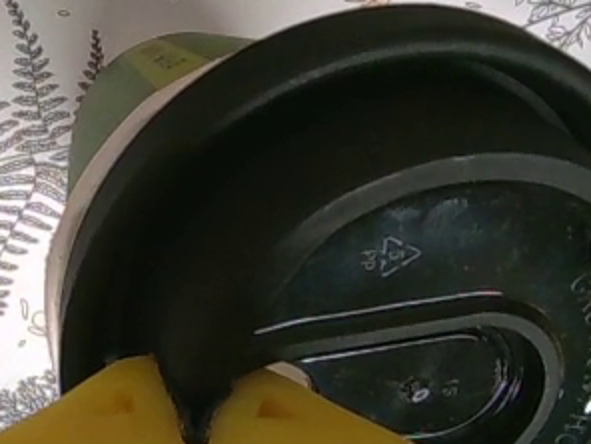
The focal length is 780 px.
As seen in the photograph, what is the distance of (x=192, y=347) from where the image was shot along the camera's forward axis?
8.4cm

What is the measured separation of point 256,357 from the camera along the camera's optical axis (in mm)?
87

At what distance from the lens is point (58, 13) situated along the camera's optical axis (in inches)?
8.29

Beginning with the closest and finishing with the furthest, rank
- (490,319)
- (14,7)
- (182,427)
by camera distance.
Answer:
(182,427) → (490,319) → (14,7)

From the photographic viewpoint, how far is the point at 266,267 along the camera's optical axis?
81 millimetres

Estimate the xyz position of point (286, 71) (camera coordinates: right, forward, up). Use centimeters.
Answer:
(-0.1, 8.6, 1.7)

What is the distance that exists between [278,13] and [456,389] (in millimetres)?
151

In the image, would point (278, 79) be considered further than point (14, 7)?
No

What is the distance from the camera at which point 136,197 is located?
0.087 meters

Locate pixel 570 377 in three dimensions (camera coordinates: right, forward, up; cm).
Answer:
(3.6, 11.4, -2.0)

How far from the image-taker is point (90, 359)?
9.9 cm

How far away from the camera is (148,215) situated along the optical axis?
0.089 metres

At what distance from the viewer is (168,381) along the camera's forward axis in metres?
0.087

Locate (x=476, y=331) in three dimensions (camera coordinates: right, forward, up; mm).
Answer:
(22, 105, -13)

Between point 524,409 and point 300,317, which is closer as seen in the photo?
point 300,317

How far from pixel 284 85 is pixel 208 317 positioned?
0.026 metres

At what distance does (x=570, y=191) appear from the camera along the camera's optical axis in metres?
0.091

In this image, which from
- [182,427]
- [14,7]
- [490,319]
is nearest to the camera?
[182,427]

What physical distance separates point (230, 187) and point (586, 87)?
47 millimetres

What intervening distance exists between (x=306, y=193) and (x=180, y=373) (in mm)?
24

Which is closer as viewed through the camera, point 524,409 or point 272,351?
point 272,351
